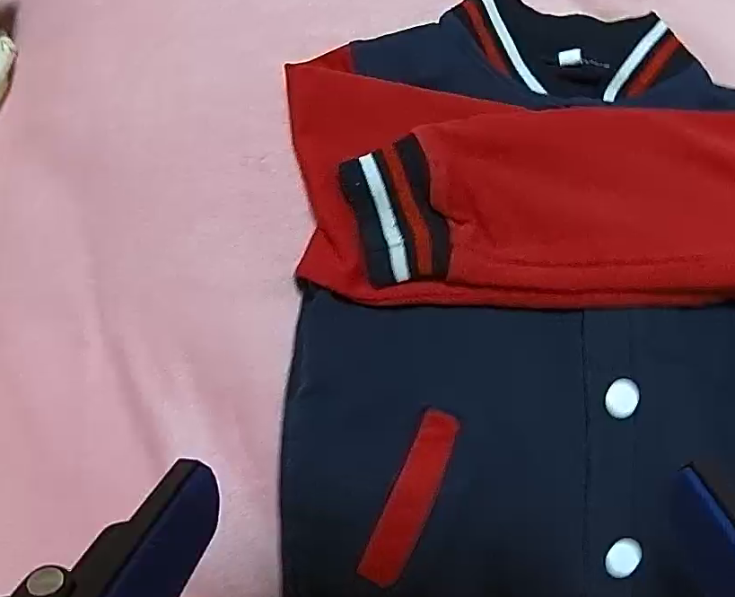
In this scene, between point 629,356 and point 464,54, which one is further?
point 464,54

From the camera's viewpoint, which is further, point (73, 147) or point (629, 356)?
point (73, 147)

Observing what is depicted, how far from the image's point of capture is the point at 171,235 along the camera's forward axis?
0.934 ft

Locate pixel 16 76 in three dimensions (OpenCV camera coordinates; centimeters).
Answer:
(-27.4, -16.8, 33.7)

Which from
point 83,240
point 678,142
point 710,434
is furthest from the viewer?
point 83,240

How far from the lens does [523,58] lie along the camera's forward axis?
0.931 feet

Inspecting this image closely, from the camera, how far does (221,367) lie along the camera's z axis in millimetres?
264

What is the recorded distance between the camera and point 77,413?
0.871 ft

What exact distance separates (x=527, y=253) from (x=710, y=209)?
104 mm

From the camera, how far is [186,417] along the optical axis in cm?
25.9

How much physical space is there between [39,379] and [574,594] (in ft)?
0.981

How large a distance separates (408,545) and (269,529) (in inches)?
2.59

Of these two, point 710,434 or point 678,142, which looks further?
point 678,142

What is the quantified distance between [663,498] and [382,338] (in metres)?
0.153

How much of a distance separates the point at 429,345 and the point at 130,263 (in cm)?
16.6

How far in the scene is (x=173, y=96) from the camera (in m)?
0.309

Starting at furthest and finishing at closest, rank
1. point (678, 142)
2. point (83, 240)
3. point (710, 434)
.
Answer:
point (83, 240) > point (678, 142) > point (710, 434)

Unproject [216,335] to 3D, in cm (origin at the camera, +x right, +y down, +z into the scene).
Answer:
(-7.5, 1.8, 26.8)

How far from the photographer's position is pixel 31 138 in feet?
1.042

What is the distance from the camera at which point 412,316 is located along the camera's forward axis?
25.7 cm

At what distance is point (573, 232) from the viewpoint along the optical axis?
0.254 m

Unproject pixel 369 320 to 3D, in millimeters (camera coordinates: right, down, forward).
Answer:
(1, 10, 258)

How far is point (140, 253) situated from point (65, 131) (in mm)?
117
